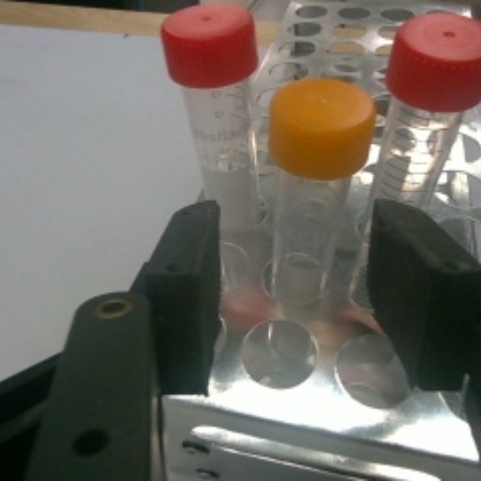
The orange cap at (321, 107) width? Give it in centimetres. roughly 1.9 centimetres
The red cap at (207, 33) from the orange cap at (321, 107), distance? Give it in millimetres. roughly 30 millimetres
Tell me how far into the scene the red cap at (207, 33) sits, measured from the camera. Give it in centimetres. roughly 9.1 centimetres
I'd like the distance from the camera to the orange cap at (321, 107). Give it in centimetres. roughly 8.3 centimetres
